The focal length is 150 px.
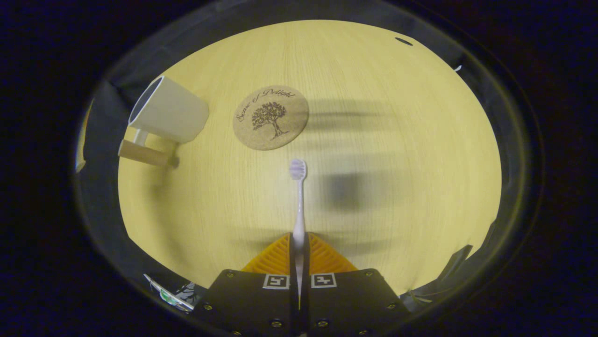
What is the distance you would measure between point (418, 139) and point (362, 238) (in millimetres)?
129

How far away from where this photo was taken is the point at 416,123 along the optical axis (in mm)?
118

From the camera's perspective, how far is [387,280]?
4.40 inches

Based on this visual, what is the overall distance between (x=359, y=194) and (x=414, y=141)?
91 millimetres

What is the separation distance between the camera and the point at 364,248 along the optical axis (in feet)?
0.395

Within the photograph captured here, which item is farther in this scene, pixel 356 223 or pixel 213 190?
pixel 213 190

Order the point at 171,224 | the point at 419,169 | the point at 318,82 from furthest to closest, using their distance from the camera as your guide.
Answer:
the point at 171,224 → the point at 318,82 → the point at 419,169

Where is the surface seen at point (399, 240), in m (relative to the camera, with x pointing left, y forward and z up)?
(-0.102, 0.115, -0.064)

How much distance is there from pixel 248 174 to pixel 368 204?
11.5cm

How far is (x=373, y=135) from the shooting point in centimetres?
12.6

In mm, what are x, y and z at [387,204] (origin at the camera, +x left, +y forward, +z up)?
(-83, 120, -21)

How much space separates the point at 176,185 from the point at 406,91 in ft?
1.079

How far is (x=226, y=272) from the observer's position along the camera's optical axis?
6.9 centimetres

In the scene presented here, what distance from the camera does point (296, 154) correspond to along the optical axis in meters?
0.136

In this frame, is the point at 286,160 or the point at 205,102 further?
the point at 205,102

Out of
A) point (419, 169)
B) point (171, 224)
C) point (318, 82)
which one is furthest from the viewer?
point (171, 224)

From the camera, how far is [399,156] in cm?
12.0

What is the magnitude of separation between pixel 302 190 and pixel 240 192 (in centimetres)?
6.1

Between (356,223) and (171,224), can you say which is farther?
(171,224)

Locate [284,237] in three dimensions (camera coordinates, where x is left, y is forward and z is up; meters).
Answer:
(0.009, 0.127, -0.053)

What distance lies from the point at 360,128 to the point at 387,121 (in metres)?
0.035

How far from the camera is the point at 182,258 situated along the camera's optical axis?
0.509 feet

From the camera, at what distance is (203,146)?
0.508 feet
